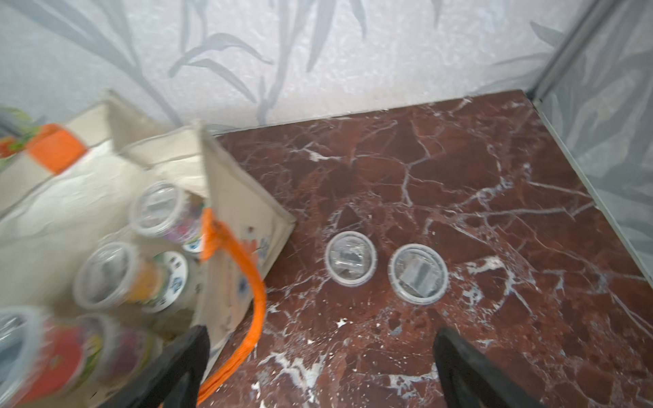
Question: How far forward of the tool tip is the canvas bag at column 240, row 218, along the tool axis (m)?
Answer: 0.148 meters.

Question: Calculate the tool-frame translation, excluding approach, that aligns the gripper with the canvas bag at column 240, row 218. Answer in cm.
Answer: Left by 8.5 centimeters, down by 3.2 centimeters.

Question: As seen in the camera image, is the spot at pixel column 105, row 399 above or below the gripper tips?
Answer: Below.

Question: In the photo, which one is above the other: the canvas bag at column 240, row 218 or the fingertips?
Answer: The canvas bag at column 240, row 218.

